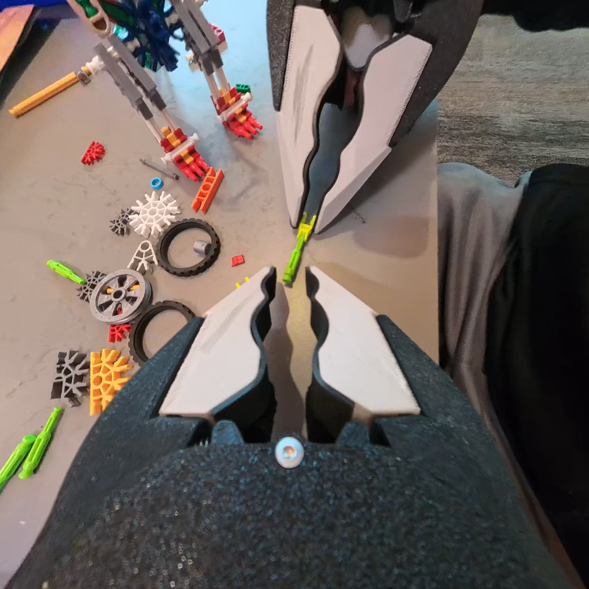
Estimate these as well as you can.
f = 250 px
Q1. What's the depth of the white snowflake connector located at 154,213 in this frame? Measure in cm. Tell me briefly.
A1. Around 19.1 cm.

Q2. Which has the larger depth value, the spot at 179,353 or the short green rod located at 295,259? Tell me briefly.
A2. The short green rod located at 295,259 is farther.

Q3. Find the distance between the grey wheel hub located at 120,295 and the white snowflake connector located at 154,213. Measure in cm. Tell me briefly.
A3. 6.7 cm

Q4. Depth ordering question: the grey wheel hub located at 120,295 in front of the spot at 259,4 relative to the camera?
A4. yes

